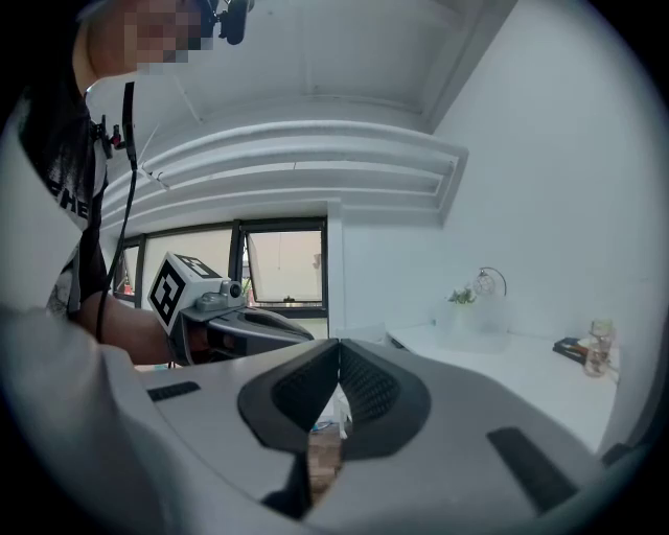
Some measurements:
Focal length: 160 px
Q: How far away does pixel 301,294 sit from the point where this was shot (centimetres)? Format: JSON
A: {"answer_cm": 164.3}
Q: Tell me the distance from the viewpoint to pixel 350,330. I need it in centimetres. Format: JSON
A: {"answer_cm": 102.6}
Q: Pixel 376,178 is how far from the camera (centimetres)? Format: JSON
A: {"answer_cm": 123.3}
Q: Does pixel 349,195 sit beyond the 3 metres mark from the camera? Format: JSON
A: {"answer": false}
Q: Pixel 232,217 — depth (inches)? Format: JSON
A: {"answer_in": 53.6}
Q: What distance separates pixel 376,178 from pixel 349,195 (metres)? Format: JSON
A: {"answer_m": 0.288}
